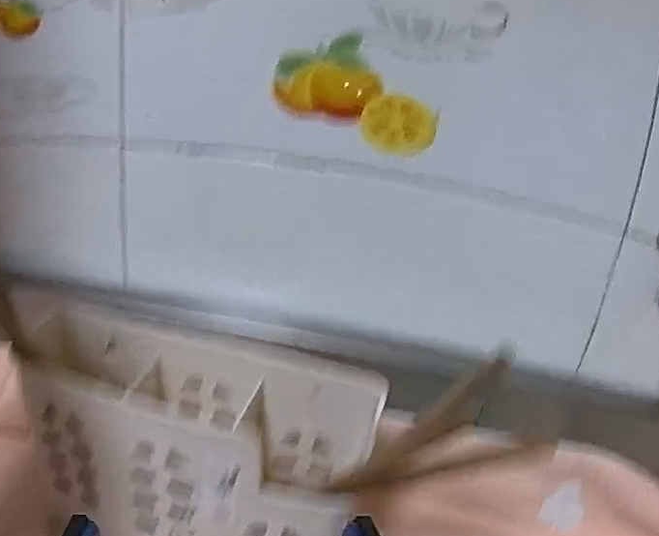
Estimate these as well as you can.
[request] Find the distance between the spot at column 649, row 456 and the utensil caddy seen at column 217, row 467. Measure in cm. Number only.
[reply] 31.6
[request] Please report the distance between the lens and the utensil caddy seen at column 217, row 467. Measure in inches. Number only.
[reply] 10.5
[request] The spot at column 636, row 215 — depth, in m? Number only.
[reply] 0.345
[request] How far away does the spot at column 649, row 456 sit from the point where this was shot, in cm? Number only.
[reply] 37.8
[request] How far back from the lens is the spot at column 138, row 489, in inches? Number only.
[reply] 11.3
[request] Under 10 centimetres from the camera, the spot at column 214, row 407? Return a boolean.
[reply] False
